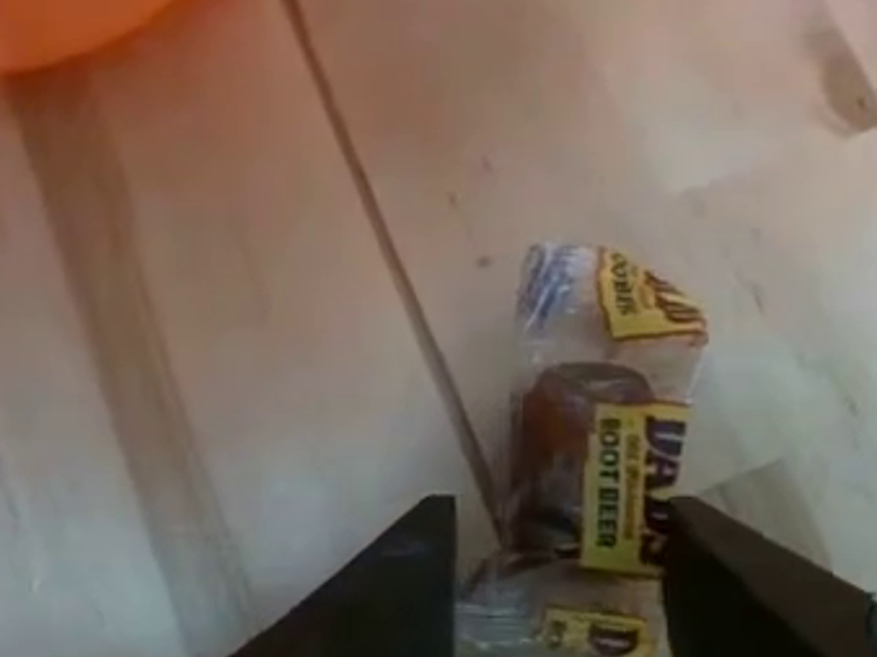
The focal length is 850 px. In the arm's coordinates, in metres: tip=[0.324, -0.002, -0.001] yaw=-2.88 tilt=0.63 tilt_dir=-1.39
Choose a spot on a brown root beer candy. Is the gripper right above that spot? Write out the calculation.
Brown root beer candy: pixel (585, 466)
Where the gripper would land: (580, 545)
Offset right in the image ≈ -0.001 m
Offset up in the image ≈ 0.009 m
Image right, in the arm's axes = (cos(yaw), sin(yaw)) = (cos(-2.88), sin(-2.88)) = (-0.966, -0.259)
Image up, in the arm's axes = (-sin(yaw), cos(yaw)) = (0.259, -0.966)
Move = offset right · image right + offset up · image up = -0.001 · (-0.966, -0.259) + 0.009 · (0.259, -0.966) = (0.003, -0.008) m
New position = tip + move = (0.324, -0.002) + (0.003, -0.008) = (0.327, -0.010) m
Length of the move = √(0.003² + (-0.008)²) = 0.009 m
Lined up (within 0.02 m)? 0.009 < 0.02, so yes
